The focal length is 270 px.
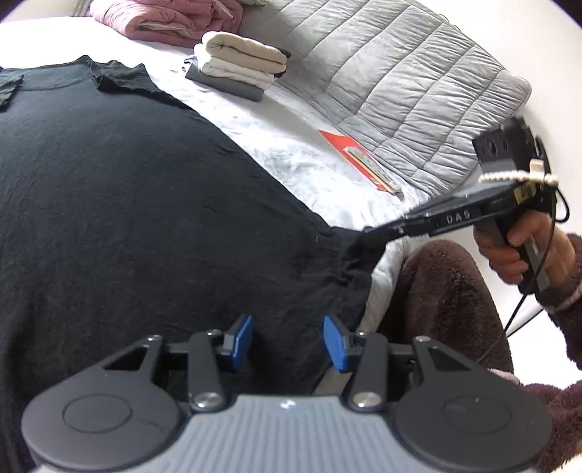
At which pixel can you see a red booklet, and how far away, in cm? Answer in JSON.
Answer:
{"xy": [358, 159], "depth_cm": 62.9}

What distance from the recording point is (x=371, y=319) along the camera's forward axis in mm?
261

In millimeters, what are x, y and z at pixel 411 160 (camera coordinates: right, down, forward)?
(382, -293, 736)

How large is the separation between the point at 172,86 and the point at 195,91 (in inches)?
2.01

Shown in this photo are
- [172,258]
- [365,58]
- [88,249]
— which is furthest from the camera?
[365,58]

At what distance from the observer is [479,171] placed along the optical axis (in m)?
0.652

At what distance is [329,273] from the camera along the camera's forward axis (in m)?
0.247

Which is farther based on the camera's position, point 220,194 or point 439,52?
point 439,52

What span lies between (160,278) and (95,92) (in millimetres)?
308

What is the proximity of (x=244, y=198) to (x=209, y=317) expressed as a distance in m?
0.138

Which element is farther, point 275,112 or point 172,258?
point 275,112

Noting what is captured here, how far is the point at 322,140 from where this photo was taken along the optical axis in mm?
600

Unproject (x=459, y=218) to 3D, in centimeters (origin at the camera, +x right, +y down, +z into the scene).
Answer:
(13.8, -3.0, 18.5)

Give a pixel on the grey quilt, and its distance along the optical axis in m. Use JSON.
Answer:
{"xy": [400, 80], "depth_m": 0.691}

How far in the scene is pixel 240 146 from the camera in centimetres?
33.2

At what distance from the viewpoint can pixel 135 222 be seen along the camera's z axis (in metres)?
0.166

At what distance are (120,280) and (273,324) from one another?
0.101m

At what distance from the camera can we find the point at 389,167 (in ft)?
2.424

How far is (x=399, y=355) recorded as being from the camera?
0.298ft
